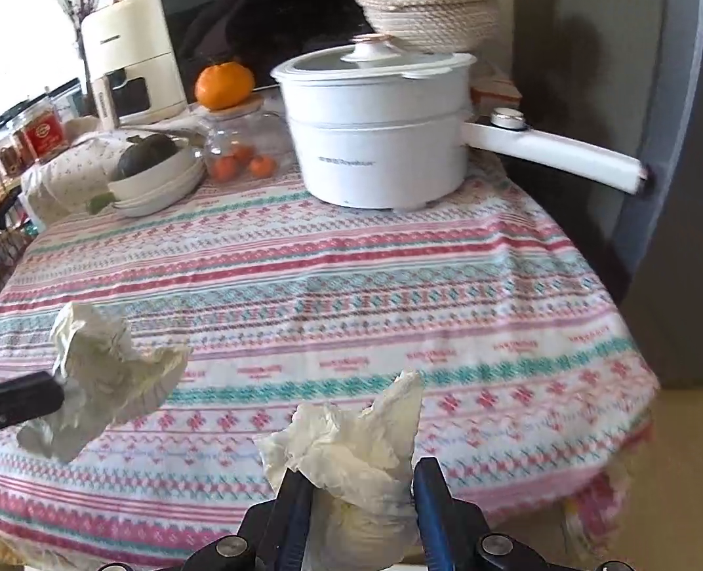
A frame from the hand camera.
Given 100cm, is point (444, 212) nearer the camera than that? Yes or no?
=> Yes.
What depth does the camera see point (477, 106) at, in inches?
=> Roughly 24.8in.
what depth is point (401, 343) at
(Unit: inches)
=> Roughly 12.7in.
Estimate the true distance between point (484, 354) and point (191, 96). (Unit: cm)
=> Roughly 60.2cm.
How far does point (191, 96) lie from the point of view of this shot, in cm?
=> Roughly 59.0cm.
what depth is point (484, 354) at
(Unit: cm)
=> Roughly 30.3cm.
